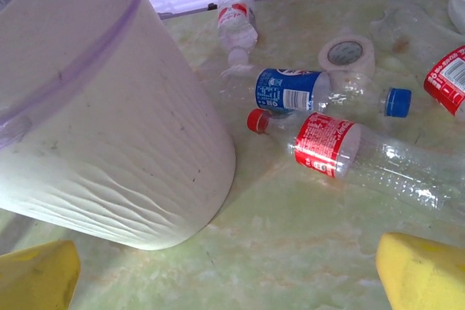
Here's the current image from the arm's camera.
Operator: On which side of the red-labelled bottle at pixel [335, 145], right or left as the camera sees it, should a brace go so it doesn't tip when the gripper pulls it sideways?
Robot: Left
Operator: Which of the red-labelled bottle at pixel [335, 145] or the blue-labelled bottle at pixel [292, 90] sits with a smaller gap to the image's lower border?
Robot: The red-labelled bottle
